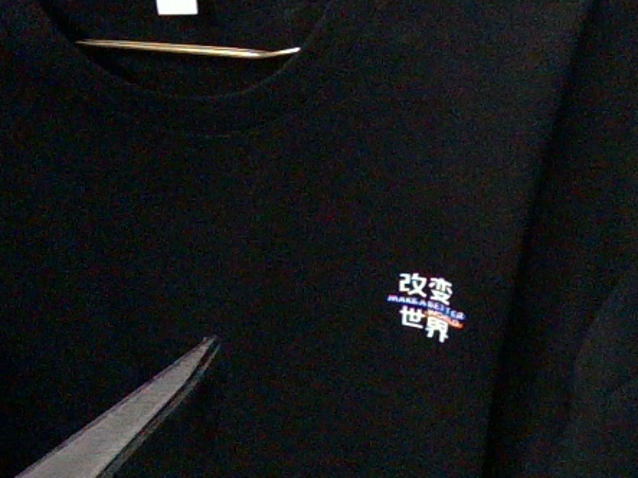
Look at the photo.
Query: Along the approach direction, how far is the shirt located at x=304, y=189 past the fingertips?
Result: 0.175m
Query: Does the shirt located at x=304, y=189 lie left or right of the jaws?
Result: Left
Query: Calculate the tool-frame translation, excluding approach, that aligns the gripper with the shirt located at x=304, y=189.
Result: Left by 0.058m, down by 0.044m
